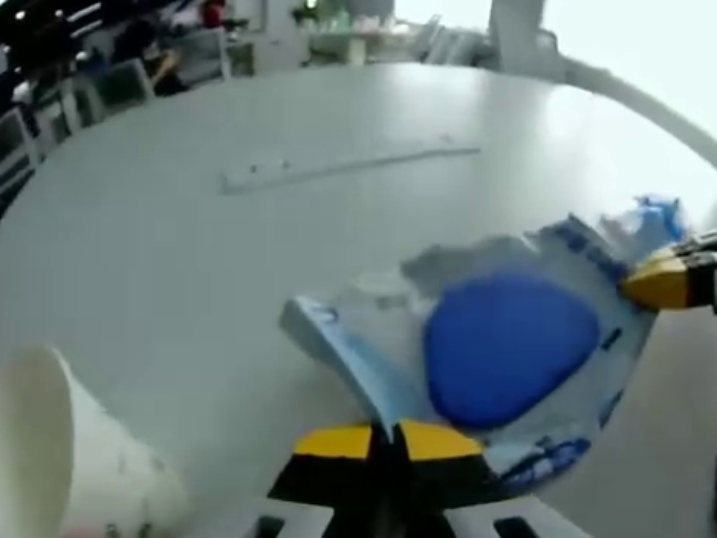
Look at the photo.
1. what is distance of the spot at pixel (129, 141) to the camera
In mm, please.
417
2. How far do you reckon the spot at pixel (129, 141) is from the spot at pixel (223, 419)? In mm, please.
521
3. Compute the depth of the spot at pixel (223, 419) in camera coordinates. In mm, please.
132
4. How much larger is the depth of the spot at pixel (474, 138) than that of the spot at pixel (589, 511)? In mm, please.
291
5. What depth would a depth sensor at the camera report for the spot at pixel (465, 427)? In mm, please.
116
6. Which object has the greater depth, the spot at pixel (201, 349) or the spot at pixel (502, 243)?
spot at pixel (502, 243)
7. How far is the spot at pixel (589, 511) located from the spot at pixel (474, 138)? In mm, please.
411
